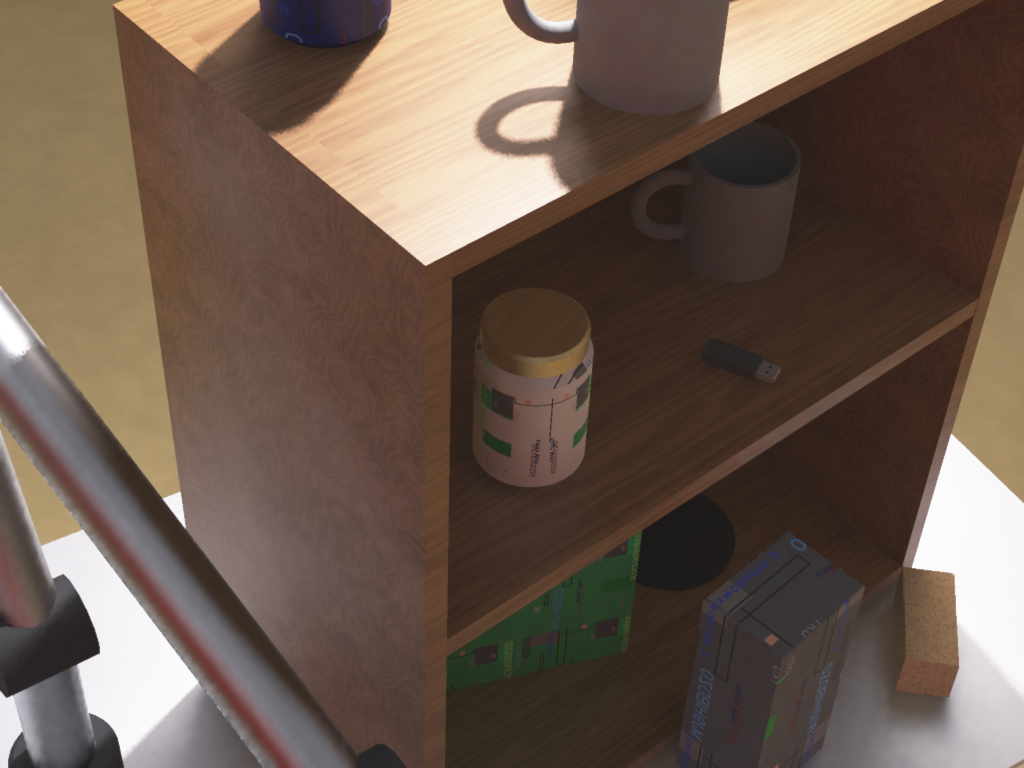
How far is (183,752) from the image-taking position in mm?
1231

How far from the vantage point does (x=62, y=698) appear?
1.12 metres

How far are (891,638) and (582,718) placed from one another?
0.24 metres

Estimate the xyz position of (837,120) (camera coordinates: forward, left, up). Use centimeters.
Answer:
(119.2, -21.3, 17.2)

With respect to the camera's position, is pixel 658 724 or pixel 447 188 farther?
pixel 658 724

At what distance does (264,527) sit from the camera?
1.05m

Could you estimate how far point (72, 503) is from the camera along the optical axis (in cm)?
94.0

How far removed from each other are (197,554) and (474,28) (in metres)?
0.30

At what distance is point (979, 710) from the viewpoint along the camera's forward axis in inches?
50.30

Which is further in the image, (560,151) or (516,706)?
(516,706)

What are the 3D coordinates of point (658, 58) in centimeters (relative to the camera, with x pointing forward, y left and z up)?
(82.1, -6.6, 14.7)

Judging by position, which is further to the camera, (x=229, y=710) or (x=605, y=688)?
(x=605, y=688)

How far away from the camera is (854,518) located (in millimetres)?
1369

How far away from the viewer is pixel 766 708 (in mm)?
1124

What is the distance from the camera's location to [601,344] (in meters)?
1.12

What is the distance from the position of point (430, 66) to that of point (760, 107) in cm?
15.8

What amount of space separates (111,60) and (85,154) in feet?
0.89

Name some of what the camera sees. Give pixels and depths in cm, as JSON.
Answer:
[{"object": "box", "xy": [925, 632], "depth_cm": 127.9}, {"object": "USB stick", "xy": [739, 361], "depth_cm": 110.0}]
